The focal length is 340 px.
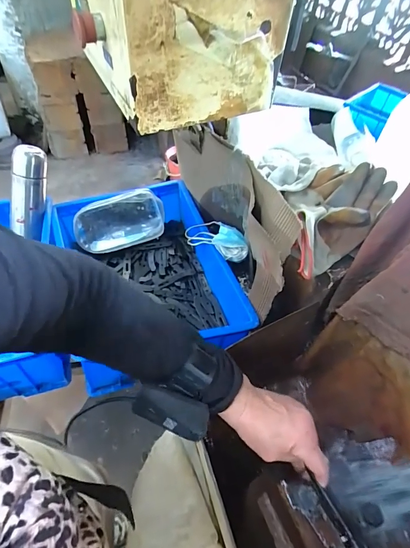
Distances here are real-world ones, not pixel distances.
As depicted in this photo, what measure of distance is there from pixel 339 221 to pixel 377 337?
17.4 centimetres

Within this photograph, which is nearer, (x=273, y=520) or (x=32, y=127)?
(x=273, y=520)

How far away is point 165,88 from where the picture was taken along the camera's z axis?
1.282 feet

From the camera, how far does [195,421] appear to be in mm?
317

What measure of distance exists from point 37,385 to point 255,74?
57.2cm

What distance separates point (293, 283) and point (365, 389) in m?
0.203

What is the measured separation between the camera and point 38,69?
5.971 feet

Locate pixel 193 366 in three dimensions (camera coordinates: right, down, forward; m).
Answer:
(-0.011, 0.091, 0.330)

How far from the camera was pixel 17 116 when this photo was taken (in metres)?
1.996

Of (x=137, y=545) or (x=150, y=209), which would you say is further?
(x=150, y=209)

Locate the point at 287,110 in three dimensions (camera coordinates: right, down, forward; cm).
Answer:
(15.9, -31.5, 65.1)

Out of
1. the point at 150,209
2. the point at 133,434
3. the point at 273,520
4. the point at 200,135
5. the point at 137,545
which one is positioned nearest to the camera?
the point at 273,520

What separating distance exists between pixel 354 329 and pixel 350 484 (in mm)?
204

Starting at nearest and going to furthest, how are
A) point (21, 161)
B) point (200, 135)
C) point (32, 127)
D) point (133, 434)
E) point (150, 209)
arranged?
point (200, 135) → point (21, 161) → point (150, 209) → point (133, 434) → point (32, 127)

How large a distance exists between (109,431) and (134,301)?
1.037 metres

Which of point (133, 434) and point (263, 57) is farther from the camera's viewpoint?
point (133, 434)

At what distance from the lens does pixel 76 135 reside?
6.154 ft

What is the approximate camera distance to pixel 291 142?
2.171 ft

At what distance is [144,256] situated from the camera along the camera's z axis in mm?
784

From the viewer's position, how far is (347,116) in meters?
0.754

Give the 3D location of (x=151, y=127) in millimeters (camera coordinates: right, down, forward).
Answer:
(-67, -182, 420)

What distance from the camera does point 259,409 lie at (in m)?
0.363

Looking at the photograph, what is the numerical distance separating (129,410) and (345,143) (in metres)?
1.044
